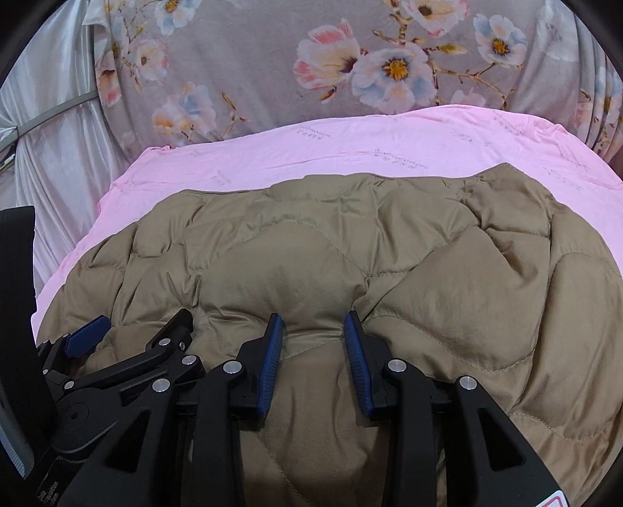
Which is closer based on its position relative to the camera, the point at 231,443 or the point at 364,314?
the point at 231,443

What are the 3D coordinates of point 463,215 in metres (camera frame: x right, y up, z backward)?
(0.099, 0.030, -0.135)

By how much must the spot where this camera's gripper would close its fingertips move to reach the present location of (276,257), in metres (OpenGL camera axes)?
(-0.021, 0.038, -0.002)

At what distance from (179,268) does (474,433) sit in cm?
18.6

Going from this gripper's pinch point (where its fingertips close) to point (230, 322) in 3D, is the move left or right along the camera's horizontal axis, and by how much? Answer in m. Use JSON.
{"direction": "left", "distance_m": 0.048}

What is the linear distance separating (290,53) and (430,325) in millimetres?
653

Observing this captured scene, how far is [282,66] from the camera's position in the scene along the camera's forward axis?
47.0 cm

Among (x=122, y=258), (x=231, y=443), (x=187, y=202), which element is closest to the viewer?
(x=231, y=443)

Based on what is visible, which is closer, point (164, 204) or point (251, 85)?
point (164, 204)

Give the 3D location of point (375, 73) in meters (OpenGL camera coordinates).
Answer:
(0.158, 0.472, -0.457)

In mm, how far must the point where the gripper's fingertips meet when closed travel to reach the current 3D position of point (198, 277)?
85

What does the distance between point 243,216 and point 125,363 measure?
13.1 centimetres

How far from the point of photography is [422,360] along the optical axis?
0.293 feet

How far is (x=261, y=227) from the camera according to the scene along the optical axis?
156 mm

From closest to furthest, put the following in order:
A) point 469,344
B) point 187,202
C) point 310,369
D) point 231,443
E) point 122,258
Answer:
point 231,443 → point 469,344 → point 310,369 → point 122,258 → point 187,202

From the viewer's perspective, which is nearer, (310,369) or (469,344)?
(469,344)

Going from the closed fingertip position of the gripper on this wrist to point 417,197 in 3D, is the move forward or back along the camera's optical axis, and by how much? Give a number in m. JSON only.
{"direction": "forward", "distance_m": 0.023}

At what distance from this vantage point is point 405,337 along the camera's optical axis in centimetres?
9.8

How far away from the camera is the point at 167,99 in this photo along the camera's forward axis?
0.544m

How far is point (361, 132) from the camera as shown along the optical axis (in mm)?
454

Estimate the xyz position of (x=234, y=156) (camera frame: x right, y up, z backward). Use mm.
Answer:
(-194, 257, -535)

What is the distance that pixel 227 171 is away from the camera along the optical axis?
19.37 inches

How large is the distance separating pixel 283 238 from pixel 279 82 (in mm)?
594

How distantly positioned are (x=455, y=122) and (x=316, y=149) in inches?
14.41

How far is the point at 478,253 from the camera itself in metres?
0.113

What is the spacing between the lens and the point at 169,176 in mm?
526

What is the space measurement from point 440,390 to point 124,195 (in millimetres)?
772
